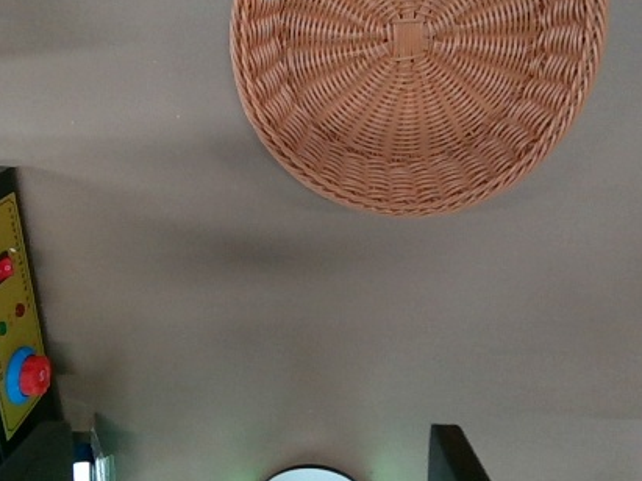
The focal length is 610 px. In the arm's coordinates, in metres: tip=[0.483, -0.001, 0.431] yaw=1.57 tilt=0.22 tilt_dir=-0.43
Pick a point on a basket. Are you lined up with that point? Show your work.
Basket: pixel (419, 13)
Where the gripper would land: (326, 135)
Offset right in the picture ≈ 0.078 m
Offset up in the picture ≈ 0.103 m
Picture right, in the arm's axes = (cos(yaw), sin(yaw)) = (cos(1.57), sin(1.57)) = (0.001, 1.000)
Picture up, in the arm's axes = (-sin(yaw), cos(yaw)) = (-1.000, 0.001)
Move = offset right * picture right + offset up * picture up = 0.078 * (0.001, 1.000) + 0.103 * (-1.000, 0.001) = (-0.103, 0.078) m
New position = tip + move = (0.483, -0.001) + (-0.103, 0.078) = (0.380, 0.077) m
Distance to move = sqrt((-0.103)^2 + 0.078^2) = 0.129 m
Lined up (within 0.02 m)? 0.129 >= 0.02, so no
